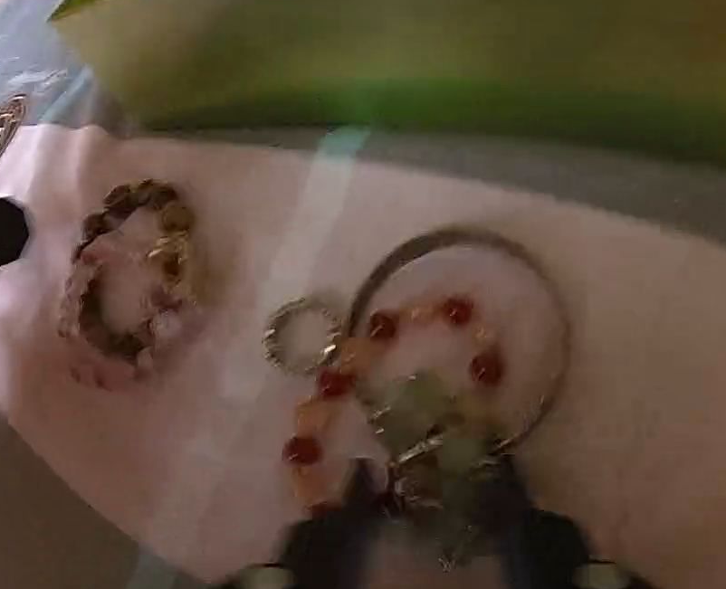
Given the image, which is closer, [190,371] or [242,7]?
[242,7]

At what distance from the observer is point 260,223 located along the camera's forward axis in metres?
0.176

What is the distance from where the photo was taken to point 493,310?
13.8cm

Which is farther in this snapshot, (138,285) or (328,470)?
(138,285)

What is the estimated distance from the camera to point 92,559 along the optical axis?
5.77 inches

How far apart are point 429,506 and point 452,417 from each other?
0.022m

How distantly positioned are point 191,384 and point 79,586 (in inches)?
3.08

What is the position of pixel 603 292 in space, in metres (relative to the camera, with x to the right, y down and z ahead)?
(0.060, -0.001, 0.131)

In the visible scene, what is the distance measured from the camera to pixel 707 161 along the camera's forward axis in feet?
0.436

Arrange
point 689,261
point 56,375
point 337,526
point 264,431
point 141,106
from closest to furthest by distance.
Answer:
point 337,526, point 689,261, point 264,431, point 56,375, point 141,106

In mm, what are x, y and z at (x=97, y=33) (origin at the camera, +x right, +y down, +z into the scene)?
(-96, -93, 166)

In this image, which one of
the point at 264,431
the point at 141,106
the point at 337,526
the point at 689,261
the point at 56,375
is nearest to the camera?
the point at 337,526

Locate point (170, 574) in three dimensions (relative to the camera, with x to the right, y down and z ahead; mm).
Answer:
(-57, 77, 137)

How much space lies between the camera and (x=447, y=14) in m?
0.124

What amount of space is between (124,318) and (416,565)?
12.7cm

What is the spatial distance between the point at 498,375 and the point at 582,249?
0.041 metres

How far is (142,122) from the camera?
0.217 meters

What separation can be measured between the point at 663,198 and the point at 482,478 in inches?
3.52

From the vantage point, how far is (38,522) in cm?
15.9

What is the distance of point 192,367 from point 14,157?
0.212m

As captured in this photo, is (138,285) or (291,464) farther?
(138,285)

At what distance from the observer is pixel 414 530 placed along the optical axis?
0.122 metres

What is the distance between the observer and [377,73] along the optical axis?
15.3 centimetres
